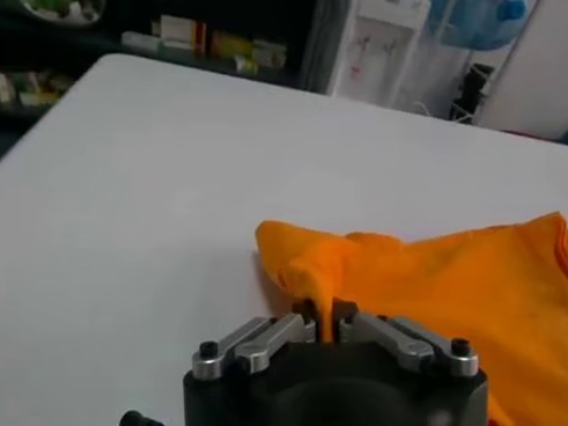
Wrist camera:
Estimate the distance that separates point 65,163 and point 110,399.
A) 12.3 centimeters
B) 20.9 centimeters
B
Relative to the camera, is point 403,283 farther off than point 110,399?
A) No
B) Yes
B
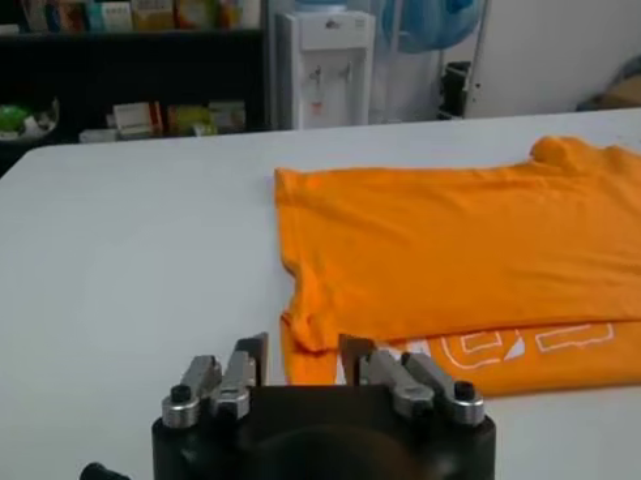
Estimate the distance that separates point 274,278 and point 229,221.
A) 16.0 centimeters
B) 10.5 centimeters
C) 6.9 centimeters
B
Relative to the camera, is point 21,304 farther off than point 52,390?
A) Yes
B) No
A
